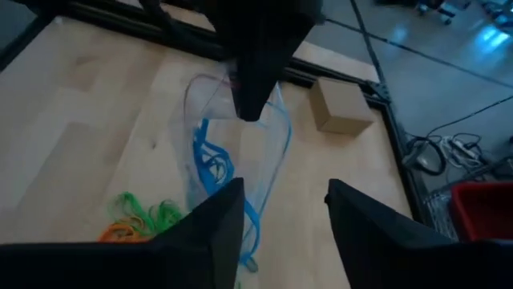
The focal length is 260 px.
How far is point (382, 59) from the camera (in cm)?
259.0
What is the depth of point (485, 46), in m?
3.772
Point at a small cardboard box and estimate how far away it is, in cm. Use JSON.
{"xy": [341, 104], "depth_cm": 53.0}
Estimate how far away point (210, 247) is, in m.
0.062
